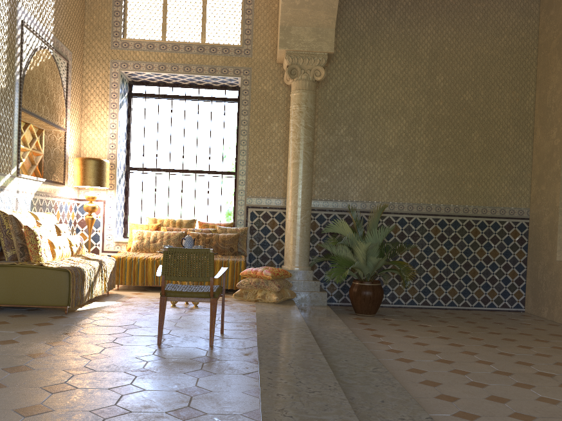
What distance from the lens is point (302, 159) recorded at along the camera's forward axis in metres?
12.7

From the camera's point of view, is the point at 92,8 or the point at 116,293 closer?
the point at 116,293

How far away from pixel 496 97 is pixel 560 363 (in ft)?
24.7

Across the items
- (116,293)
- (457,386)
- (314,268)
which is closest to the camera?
(457,386)

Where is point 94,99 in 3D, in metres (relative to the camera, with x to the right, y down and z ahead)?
(-4.34, -2.57, 13.42)

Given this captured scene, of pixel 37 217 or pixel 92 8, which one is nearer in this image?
pixel 37 217

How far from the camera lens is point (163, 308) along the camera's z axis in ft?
23.5

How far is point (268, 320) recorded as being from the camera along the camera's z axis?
9.05 m

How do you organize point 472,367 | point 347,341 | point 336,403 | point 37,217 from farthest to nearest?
point 37,217, point 347,341, point 472,367, point 336,403

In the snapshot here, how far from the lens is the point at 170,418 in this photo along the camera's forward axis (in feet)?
14.3

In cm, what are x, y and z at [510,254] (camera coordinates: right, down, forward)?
(562, 109, 1386)

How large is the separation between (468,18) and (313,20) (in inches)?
161

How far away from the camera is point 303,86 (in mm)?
12753

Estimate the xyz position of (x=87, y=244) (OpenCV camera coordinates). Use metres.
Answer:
(-4.53, 0.80, 13.34)

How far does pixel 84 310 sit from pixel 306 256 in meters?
5.15

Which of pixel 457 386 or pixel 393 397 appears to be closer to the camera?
pixel 393 397

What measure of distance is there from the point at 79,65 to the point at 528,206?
36.5ft

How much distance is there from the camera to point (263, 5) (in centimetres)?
1367

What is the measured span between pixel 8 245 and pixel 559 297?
11.0m

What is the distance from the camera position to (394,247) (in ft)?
40.9

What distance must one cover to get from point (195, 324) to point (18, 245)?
10.2ft

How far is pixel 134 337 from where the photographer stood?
7313 mm

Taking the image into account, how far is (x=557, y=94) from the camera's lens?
1296 cm
